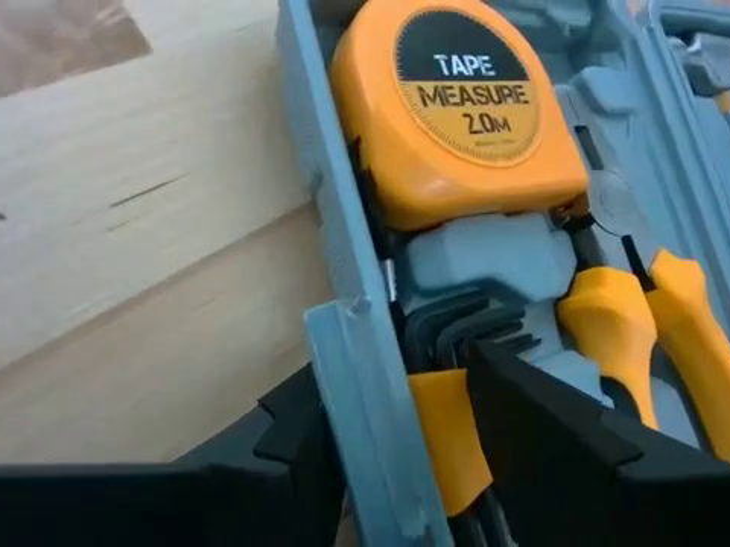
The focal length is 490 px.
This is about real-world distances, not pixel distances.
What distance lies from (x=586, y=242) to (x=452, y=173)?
0.149 feet

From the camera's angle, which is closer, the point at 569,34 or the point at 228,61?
the point at 228,61

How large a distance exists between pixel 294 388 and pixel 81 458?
0.043m

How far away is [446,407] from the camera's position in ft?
0.297

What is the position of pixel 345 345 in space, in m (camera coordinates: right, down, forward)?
(-0.003, 0.012, 0.083)

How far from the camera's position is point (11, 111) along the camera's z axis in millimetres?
97

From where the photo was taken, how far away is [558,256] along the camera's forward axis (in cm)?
11.2

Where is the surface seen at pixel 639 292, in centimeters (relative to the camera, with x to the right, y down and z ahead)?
(6.3, 0.4, 11.1)

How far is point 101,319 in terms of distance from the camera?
95 mm

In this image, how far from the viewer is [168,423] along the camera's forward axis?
96mm

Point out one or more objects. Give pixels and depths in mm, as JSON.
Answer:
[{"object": "tape measure", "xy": [464, 113], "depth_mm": 99}, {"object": "case", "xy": [341, 365], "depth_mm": 82}]

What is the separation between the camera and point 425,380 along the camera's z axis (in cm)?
9.0

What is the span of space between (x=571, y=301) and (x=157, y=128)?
0.099 metres

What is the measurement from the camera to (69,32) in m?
0.105

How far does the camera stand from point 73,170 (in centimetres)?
9.9

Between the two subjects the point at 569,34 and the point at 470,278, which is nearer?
the point at 470,278

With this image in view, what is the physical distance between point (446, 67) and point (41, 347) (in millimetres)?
95

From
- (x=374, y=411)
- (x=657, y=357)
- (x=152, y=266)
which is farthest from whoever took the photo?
(x=657, y=357)
